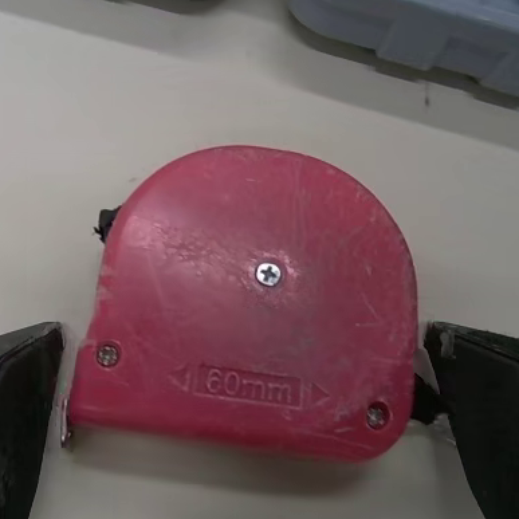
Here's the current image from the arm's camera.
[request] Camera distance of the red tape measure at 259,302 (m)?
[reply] Estimated at 0.084 metres.
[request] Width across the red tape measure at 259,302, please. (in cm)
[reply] 5.3 centimetres wide.
